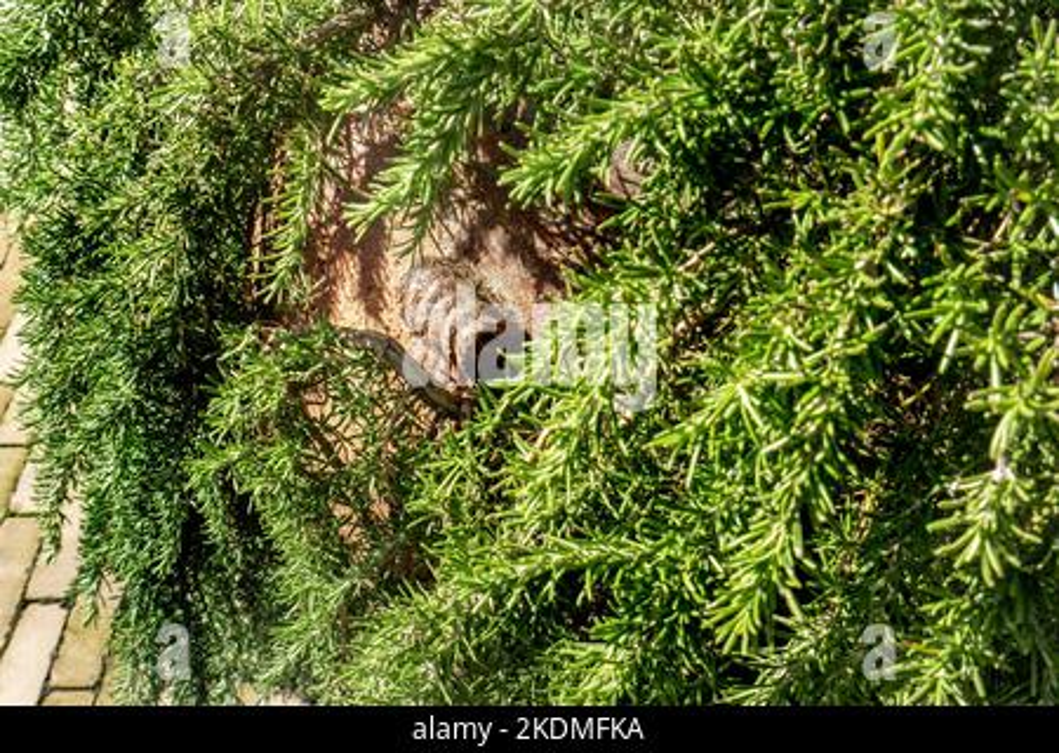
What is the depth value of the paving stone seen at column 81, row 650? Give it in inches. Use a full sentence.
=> The estimated depth of the paving stone seen at column 81, row 650 from the camera is 138.7 inches.
